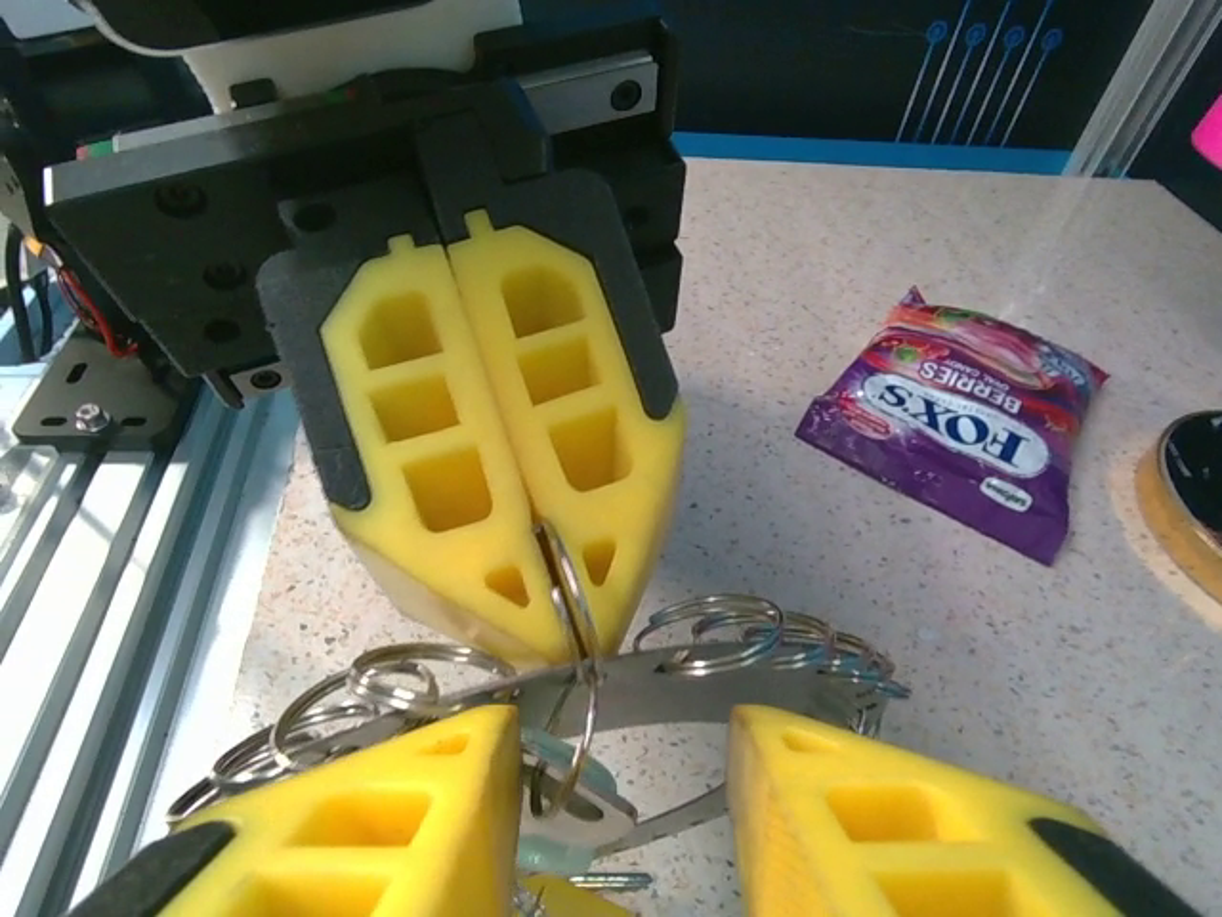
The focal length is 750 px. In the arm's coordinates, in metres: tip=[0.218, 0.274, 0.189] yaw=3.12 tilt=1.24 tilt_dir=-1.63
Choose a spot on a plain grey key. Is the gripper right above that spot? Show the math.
Plain grey key: pixel (592, 812)
Where the gripper would land: (612, 789)
Error right in the image: about -0.002 m
Error up in the image: about -0.002 m
Image right, in the arm's axes = (cos(yaw), sin(yaw)) = (cos(3.12), sin(3.12)) = (-1.000, 0.022)
Image up, in the arm's axes = (-sin(yaw), cos(yaw)) = (-0.022, -1.000)
Move = error right * image right + error up * image up = -0.002 * (-1.000, 0.022) + (-0.002) * (-0.022, -1.000) = (0.002, 0.002) m
Target = tip + move = (0.218, 0.274) + (0.002, 0.002) = (0.220, 0.276) m
Length of the move = sqrt(0.002^2 + 0.002^2) = 0.003 m
Lined up (within 0.02 m)? 0.003 < 0.02, so yes
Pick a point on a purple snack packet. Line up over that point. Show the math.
Purple snack packet: pixel (955, 411)
Where the gripper would land: (612, 789)
Error right in the image: about 0.193 m
Error up in the image: about 0.252 m
Image right, in the arm's axes = (cos(yaw), sin(yaw)) = (cos(3.12), sin(3.12)) = (-1.000, 0.022)
Image up, in the arm's axes = (-sin(yaw), cos(yaw)) = (-0.022, -1.000)
Move = error right * image right + error up * image up = 0.193 * (-1.000, 0.022) + 0.252 * (-0.022, -1.000) = (-0.199, -0.248) m
Target = tip + move = (0.218, 0.274) + (-0.199, -0.248) = (0.019, 0.026) m
Length of the move = sqrt((-0.199)^2 + (-0.248)^2) = 0.318 m
Lined up before the move (within 0.02 m)? 0.318 >= 0.02, so no
